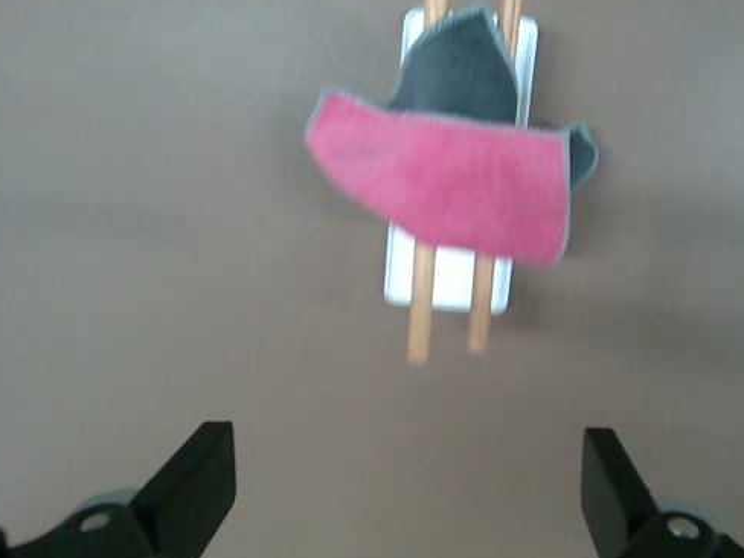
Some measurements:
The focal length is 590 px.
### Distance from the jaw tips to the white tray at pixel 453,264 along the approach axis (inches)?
13.5 inches

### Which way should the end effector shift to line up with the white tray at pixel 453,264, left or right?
Right

